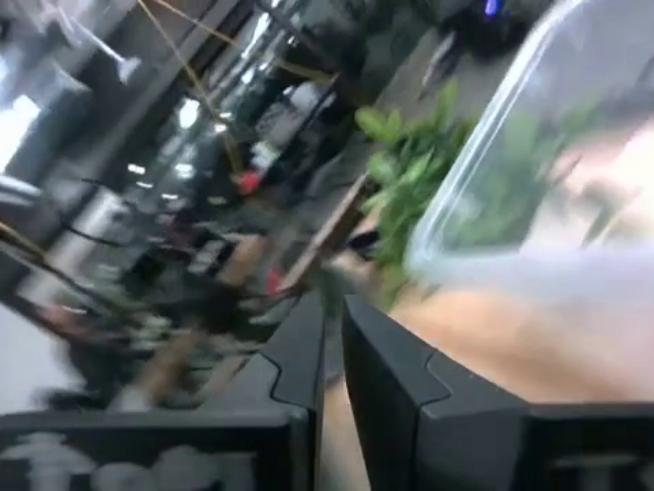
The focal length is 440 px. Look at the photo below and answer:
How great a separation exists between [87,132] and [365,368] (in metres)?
5.531

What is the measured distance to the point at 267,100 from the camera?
17.085 ft

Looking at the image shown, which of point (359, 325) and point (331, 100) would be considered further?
point (331, 100)

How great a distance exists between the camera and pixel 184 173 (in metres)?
5.035

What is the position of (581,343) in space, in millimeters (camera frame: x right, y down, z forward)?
(159, 61, 287)

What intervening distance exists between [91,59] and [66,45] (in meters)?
0.802

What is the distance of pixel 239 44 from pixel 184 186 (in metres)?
1.772

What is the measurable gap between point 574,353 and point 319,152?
206.73 inches

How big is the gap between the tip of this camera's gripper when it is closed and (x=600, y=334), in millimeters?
237

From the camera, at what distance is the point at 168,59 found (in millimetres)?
4897

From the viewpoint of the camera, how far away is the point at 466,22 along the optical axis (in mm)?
3468

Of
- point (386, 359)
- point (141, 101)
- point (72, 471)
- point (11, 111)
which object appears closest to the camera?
point (72, 471)

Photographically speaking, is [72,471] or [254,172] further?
[254,172]

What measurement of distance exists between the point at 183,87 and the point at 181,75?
0.138m

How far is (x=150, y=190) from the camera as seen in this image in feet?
16.360

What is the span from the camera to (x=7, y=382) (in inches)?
71.52

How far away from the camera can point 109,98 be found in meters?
4.775

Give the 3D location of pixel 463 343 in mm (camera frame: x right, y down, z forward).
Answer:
(112, 80, 374)

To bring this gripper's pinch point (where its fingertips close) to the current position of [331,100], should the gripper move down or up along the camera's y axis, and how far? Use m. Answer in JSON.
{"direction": "up", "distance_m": 1.764}

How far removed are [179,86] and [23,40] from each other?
1.714m

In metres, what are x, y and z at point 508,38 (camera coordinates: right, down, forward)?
(1.345, -1.533, 3.357)

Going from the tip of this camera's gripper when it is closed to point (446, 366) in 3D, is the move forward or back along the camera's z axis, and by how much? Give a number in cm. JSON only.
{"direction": "back", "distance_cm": 3.9}

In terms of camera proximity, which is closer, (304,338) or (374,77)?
(304,338)

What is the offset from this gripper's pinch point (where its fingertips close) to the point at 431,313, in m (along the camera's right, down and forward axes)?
(0.097, 0.047, 0.329)

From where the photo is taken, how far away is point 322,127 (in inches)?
211.38

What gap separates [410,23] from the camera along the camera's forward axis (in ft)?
17.733

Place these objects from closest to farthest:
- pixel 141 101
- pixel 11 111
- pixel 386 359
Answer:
pixel 386 359 < pixel 11 111 < pixel 141 101
